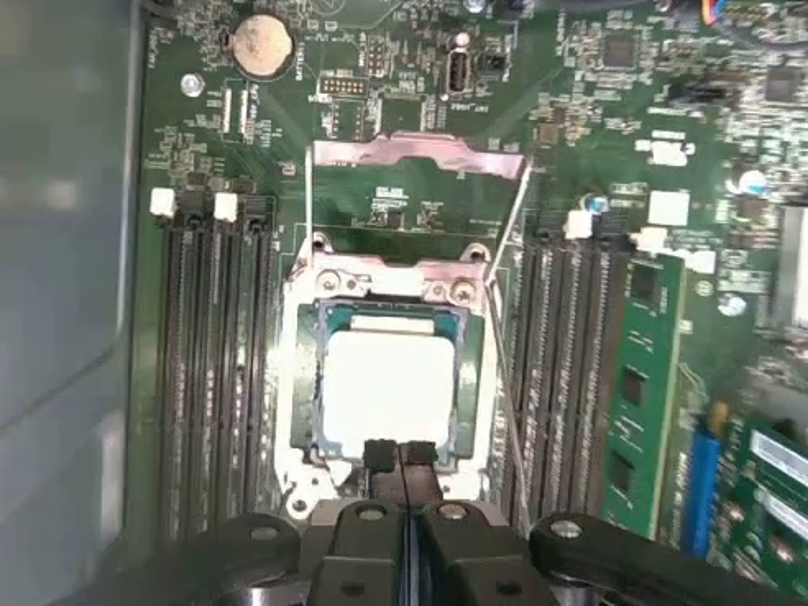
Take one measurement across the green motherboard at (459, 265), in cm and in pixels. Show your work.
True size ≈ 22.6 cm
Opposite edges: (137, 255), (776, 276)
Size in pixels = √((776 - 137)² + (276 - 255)²) = 639 px
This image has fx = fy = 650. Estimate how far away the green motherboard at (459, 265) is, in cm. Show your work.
Depth = focal length × true size / size in pixels = 650 × 22.6 / 639 = 23.0 cm
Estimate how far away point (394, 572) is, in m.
0.093
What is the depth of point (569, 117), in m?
0.226
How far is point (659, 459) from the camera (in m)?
0.200
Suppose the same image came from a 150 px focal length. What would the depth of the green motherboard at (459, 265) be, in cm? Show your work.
Depth = focal length × true size / size in pixels = 150 × 22.6 / 639 = 5.3 cm
